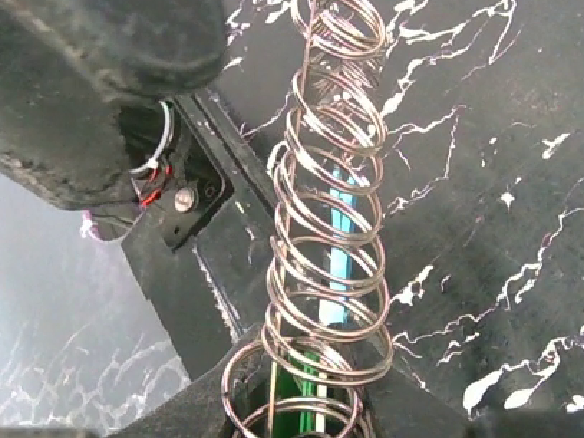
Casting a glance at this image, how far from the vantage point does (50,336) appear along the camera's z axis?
0.50 m

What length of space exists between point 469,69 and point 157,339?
0.28m

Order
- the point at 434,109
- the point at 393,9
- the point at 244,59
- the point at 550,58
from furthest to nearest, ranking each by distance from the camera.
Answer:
the point at 244,59 > the point at 393,9 > the point at 434,109 > the point at 550,58

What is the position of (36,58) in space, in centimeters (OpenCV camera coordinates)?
(-3.9, -2.5, 9.0)

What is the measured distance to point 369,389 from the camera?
0.10 metres

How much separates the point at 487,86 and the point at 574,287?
0.394 ft

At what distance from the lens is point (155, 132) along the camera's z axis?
0.44 metres

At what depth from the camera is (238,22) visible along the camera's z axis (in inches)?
17.81

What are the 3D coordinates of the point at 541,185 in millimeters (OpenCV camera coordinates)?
(125, -16, 278)

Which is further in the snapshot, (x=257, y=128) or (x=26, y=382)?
(x=26, y=382)

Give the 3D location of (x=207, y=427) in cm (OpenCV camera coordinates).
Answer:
(-1.2, 2.9, 7.7)

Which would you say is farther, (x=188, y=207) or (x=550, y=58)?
(x=188, y=207)

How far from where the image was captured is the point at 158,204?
451 mm

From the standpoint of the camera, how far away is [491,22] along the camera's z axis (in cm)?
31.9

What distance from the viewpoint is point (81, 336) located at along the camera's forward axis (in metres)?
0.48

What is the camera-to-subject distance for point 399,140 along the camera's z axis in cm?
33.6

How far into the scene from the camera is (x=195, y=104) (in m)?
0.45

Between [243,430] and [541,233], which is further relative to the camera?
[541,233]

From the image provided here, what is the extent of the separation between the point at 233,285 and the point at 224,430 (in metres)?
0.31

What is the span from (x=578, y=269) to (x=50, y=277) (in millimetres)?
447

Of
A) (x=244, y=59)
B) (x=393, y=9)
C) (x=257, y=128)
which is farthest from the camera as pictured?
(x=244, y=59)

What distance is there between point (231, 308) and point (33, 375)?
0.788 ft

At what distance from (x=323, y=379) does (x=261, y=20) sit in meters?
0.39
